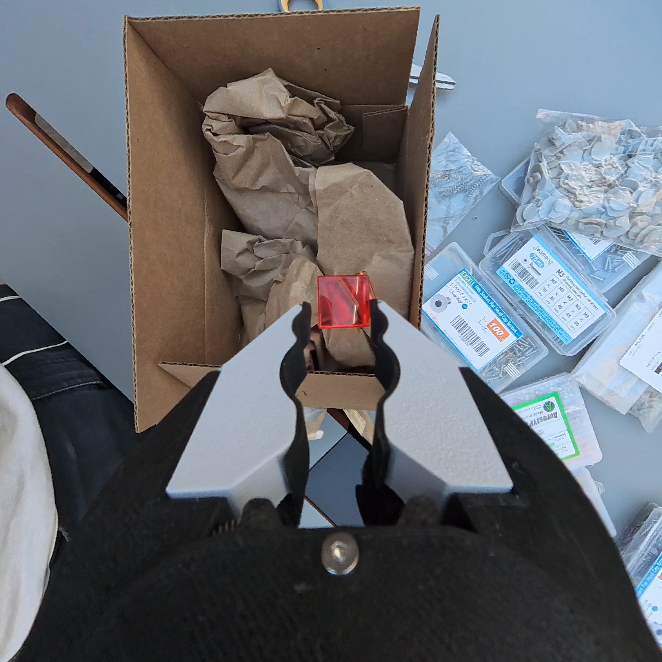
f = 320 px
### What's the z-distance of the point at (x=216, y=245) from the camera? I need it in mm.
about 274 mm

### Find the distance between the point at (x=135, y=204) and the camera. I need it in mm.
about 182 mm

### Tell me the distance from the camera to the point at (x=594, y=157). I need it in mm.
about 271 mm

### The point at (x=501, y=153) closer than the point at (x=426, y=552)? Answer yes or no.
no

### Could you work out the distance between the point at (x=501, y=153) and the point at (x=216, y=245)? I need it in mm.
about 293 mm

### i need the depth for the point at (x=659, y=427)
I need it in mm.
about 315 mm

